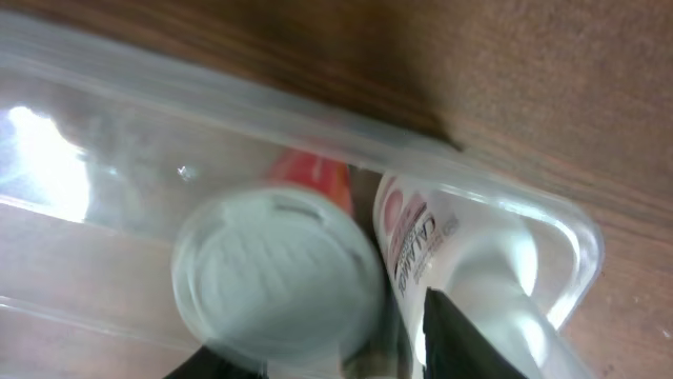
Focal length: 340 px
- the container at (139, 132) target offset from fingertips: left by 11.2cm / up by 2.0cm / forward by 11.7cm
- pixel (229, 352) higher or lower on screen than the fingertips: lower
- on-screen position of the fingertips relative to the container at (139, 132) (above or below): below
